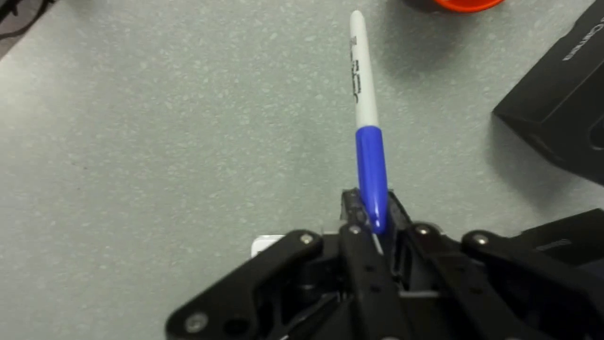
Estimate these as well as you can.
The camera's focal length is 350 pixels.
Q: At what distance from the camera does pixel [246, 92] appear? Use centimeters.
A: roughly 36.1 centimeters
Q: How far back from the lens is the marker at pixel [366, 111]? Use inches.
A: roughly 7.1 inches
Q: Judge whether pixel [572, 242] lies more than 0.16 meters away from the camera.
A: yes
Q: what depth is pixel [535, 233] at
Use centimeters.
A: roughly 40.9 centimeters
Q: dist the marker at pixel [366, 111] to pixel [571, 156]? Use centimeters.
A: roughly 23.9 centimeters
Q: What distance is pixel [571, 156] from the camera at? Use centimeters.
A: roughly 30.4 centimeters
